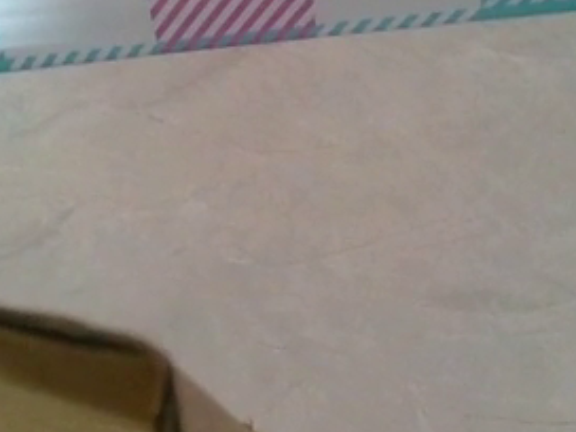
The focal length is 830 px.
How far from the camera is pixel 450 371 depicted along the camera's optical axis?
0.271 metres

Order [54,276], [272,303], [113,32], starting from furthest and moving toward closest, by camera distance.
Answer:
[113,32] > [54,276] > [272,303]

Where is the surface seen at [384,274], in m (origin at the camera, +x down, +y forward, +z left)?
(0.022, 0.306, -0.035)

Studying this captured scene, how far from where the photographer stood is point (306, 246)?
0.321 metres

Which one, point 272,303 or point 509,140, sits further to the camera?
point 509,140

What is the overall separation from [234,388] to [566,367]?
0.108 meters

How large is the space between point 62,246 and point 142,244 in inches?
1.33

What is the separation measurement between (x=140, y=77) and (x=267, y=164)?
10.1cm

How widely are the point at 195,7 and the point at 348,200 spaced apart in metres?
0.171

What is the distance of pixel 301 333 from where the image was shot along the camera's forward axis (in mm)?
289

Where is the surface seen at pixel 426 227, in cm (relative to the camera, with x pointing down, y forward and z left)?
(0.5, 32.1, -5.3)

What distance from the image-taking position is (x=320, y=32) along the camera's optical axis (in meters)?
0.463

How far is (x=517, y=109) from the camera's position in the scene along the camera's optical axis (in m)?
0.371

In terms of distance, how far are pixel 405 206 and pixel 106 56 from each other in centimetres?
22.0

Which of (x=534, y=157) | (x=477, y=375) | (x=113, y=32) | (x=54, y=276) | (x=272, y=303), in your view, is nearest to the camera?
(x=477, y=375)

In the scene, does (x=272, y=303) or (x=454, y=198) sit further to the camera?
(x=454, y=198)

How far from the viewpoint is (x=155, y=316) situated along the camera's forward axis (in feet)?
0.990

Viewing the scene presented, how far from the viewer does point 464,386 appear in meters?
0.266

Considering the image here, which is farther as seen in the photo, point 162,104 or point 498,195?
point 162,104

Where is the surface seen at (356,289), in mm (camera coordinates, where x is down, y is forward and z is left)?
(27, 302, -25)

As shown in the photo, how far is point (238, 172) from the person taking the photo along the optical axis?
1.177ft

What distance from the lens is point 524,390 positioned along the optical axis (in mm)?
263

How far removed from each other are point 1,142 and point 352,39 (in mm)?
180
